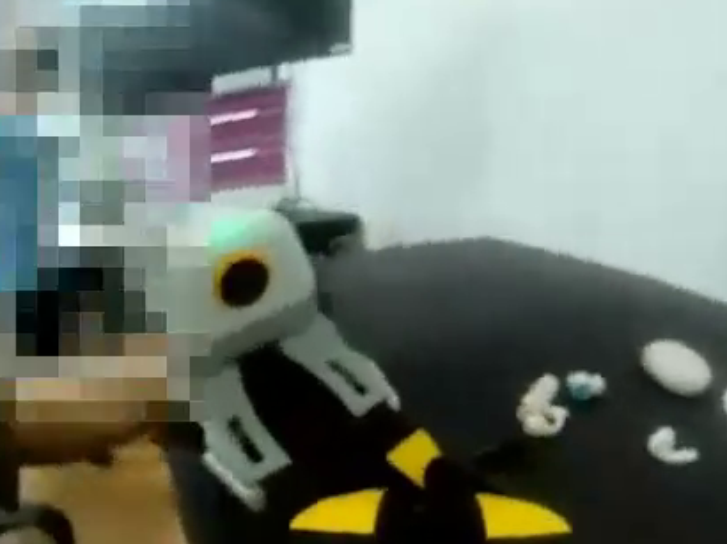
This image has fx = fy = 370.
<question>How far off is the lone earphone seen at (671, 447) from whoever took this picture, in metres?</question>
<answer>0.138 m</answer>
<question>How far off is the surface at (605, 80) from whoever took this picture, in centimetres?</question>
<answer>51.7 cm</answer>
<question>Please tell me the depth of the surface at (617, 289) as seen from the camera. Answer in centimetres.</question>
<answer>44.3 cm</answer>
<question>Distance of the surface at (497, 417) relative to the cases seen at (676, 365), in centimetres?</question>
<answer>14.7 cm</answer>
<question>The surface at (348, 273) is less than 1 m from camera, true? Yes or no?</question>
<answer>Yes</answer>
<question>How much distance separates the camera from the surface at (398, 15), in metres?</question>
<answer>0.988 m</answer>
